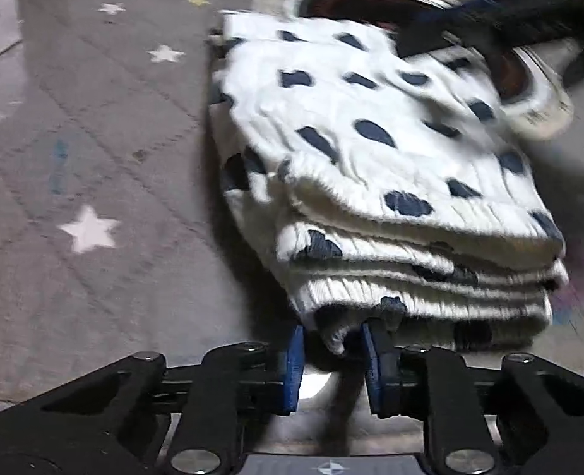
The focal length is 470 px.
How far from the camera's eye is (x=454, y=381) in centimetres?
8.7

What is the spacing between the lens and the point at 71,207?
201mm

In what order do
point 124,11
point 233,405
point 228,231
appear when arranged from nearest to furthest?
point 233,405 < point 228,231 < point 124,11

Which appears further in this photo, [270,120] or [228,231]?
[228,231]

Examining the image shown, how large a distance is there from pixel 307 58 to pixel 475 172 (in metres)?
0.103

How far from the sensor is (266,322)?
7.17 inches

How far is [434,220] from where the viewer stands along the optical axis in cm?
15.1

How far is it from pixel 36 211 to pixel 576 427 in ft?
0.706

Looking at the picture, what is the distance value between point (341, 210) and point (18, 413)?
0.109m

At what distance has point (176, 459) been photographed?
6.2 cm

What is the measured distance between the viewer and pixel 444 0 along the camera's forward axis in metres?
0.493

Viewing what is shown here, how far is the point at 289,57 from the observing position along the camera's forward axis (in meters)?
0.222

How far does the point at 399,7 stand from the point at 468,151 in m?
0.325

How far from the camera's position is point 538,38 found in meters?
0.194

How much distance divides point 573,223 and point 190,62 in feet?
0.884

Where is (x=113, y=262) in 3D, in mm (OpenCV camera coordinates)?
(-75, 11, 187)

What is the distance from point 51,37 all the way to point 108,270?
220 mm

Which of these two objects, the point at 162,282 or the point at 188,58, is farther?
the point at 188,58

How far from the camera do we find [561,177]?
0.939 ft

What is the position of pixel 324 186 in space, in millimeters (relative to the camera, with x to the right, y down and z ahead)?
(10, -16, 146)

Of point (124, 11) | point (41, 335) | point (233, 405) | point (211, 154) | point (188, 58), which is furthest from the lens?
point (124, 11)

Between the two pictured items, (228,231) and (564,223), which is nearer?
(228,231)

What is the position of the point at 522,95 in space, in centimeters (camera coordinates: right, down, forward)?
(19.9, -12.3, 36.1)
